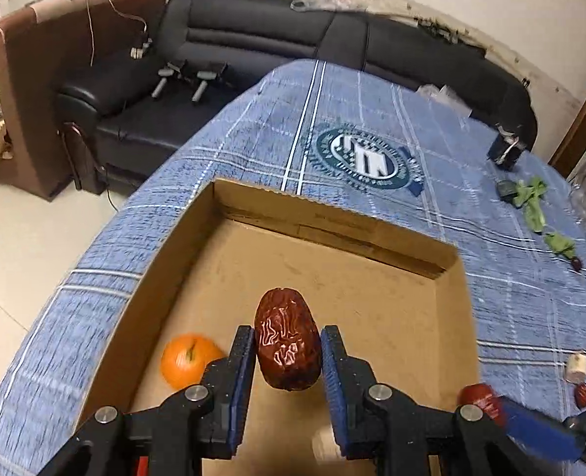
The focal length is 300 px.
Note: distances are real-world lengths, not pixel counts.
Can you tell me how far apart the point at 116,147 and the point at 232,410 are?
115.8 cm

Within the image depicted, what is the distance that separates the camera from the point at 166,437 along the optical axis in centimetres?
5.6

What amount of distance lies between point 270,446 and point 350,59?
4.244 ft

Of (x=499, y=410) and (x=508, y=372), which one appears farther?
(x=508, y=372)

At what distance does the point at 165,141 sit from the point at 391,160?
0.80 meters

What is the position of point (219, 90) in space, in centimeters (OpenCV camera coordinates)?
(-30.4, -62.4, 114.3)

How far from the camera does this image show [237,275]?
20.7 cm

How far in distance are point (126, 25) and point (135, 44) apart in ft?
0.40

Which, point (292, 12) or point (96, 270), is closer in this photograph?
point (96, 270)

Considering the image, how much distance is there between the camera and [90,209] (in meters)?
1.16

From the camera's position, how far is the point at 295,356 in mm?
103

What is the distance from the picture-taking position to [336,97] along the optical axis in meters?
0.45

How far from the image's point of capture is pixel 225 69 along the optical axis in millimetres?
1095

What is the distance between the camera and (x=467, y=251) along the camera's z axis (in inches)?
10.91

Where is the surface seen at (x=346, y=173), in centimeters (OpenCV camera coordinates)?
(5.6, -6.9, 31.5)

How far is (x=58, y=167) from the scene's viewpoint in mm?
1096

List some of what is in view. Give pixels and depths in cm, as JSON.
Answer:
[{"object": "wrinkled red date", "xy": [288, 346], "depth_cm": 10.5}, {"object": "open cardboard box", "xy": [334, 224], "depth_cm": 22.6}, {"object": "blue checked tablecloth", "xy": [389, 121], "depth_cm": 43.7}, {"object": "black sofa", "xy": [270, 42], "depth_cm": 109.9}]

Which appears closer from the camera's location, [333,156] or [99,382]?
[99,382]
